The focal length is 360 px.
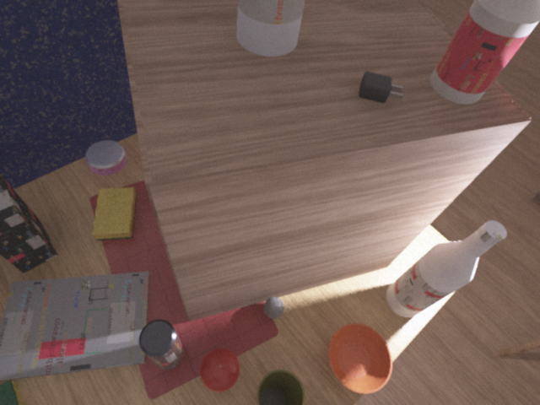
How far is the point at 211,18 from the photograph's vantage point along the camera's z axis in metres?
0.453

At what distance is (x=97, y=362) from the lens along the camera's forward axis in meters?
0.608

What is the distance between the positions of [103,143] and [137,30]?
18.74 inches

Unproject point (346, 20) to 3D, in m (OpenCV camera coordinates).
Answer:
(0.104, -0.249, 0.486)

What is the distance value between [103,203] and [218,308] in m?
0.337

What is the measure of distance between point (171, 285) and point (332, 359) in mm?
334

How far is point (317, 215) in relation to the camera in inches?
17.81

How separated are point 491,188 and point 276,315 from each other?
1913 millimetres

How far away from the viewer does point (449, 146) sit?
40.5 cm

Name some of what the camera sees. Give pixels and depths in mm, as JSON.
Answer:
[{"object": "sponge", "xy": [115, 213], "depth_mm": 744}, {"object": "bottle", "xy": [441, 271], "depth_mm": 566}, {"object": "ball", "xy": [273, 307], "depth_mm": 663}, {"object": "charger", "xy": [378, 88], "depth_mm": 383}]

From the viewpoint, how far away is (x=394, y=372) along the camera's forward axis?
1.456 m

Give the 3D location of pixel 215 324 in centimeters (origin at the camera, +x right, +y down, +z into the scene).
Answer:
(-10.3, 23.1, 67.2)

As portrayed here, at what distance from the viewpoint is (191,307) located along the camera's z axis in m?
0.605

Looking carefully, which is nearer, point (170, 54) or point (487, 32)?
point (487, 32)

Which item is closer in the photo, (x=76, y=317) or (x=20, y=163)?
(x=76, y=317)

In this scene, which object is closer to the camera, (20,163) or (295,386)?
(295,386)

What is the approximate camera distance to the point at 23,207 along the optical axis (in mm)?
643

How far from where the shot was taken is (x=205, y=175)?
31.9 centimetres
